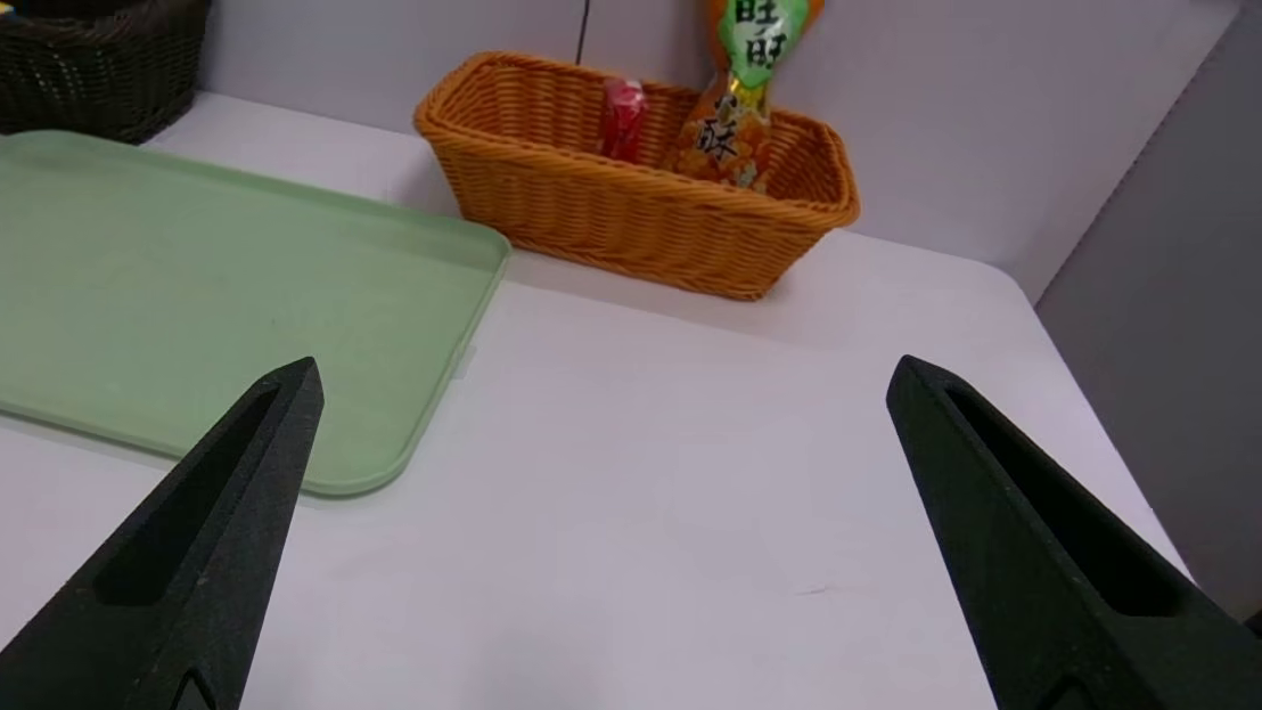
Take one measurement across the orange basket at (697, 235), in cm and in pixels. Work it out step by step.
Actual size ≈ 27.0 cm
Opposite edges: (417, 127), (846, 225)
Apparent size = √((846 - 417)² + (225 - 127)²) = 440 px
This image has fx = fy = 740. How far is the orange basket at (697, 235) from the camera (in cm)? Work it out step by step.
Depth = focal length · actual size / apparent size = 740 · 27.0 / 440 = 45.4 cm
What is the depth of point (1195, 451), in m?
0.73
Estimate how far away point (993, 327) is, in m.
0.55
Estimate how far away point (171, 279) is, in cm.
43.8
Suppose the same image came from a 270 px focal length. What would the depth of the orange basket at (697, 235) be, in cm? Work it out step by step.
Depth = focal length · actual size / apparent size = 270 · 27.0 / 440 = 16.6 cm
